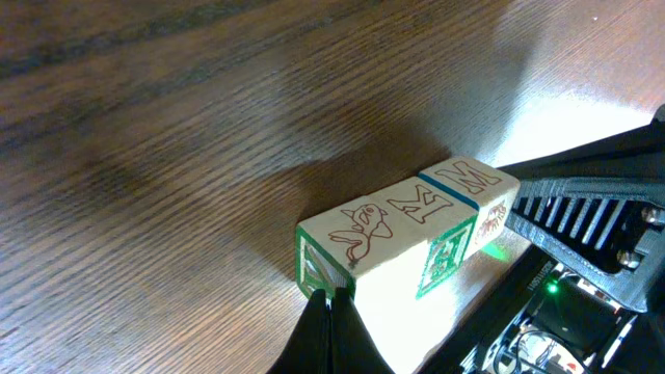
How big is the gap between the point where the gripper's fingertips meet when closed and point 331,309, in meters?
0.017

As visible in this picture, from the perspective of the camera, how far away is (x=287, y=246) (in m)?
0.112

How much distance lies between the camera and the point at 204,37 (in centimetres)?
6.8

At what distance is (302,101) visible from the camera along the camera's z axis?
0.090 meters

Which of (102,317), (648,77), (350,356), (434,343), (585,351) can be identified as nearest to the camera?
(350,356)

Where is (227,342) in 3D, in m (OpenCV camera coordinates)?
(-0.037, 0.053, 0.114)

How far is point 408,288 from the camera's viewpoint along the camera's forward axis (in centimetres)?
11.3

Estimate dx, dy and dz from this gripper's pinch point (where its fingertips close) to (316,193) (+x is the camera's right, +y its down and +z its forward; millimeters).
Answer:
(-5, -32, 14)

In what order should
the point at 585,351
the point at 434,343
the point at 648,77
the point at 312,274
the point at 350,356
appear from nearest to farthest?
the point at 350,356, the point at 312,274, the point at 434,343, the point at 585,351, the point at 648,77

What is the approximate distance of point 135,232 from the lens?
3.02 inches

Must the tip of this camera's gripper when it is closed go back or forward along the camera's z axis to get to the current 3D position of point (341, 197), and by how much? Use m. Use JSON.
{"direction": "forward", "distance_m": 0.023}

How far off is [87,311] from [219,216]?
0.119 feet

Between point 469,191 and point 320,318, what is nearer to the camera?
point 320,318

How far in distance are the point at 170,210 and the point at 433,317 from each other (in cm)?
22.9

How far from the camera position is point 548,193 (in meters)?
0.143

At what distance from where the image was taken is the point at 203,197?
0.084 meters

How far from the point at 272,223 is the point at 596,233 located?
0.455 feet

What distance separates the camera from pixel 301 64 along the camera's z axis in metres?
0.085

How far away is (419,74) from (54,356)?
12.8 cm

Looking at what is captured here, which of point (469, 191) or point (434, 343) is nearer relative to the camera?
point (469, 191)

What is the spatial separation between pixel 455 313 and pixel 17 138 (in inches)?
12.00

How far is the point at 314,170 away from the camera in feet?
0.342

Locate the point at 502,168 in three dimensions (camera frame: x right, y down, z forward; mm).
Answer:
(79, -9, 157)

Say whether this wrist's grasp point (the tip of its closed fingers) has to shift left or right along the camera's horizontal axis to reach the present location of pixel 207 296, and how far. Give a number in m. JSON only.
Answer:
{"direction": "left", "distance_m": 0.037}

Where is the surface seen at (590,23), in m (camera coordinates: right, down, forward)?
(0.146, -0.094, 0.190)

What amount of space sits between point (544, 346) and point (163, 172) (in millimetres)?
427
